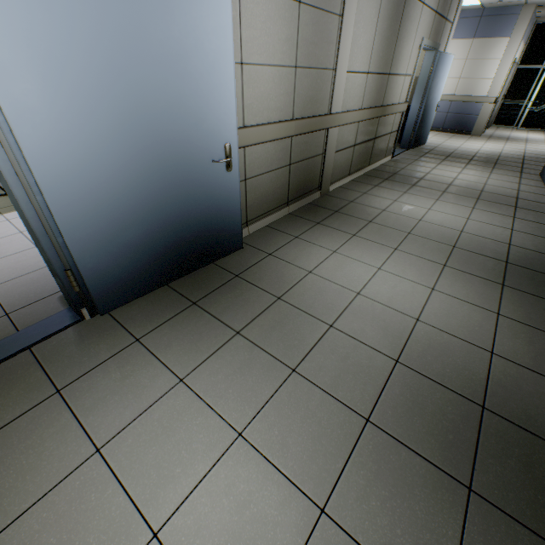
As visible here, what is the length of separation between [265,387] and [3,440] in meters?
1.37

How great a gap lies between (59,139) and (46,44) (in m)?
0.41

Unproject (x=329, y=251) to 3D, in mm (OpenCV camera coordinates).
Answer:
(628, -228, 2979)

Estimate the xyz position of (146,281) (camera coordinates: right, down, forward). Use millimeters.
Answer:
(-1035, 73, 2230)

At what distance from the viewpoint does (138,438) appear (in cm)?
142

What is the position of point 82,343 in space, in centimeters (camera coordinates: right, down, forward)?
(-133, 50, 190)

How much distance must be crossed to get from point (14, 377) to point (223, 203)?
190 centimetres

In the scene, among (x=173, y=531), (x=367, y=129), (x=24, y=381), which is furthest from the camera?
(x=367, y=129)

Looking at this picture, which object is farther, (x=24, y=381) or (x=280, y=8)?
(x=280, y=8)

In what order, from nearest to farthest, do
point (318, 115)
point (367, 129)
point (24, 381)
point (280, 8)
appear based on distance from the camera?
point (24, 381) < point (280, 8) < point (318, 115) < point (367, 129)

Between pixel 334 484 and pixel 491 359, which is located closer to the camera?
pixel 334 484

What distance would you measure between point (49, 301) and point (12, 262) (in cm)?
91

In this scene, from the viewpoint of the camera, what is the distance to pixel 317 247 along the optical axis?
3047 mm

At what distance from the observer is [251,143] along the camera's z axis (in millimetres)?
2695

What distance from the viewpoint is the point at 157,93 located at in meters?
1.72

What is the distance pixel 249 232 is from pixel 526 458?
282cm

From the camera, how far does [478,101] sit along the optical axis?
8969 millimetres

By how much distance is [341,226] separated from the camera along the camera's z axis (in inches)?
138

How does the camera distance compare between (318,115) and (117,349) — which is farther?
(318,115)

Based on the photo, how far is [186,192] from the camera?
2160 mm

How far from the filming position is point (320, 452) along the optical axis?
54.5 inches

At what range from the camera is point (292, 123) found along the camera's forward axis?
3.07m

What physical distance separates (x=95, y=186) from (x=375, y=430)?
7.13 ft
